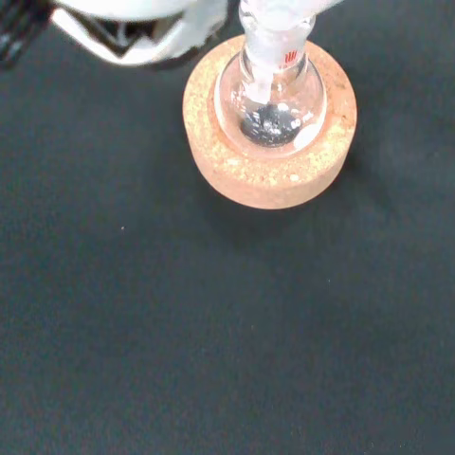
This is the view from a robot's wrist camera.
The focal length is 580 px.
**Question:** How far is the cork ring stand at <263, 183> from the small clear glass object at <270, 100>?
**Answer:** 36 millimeters

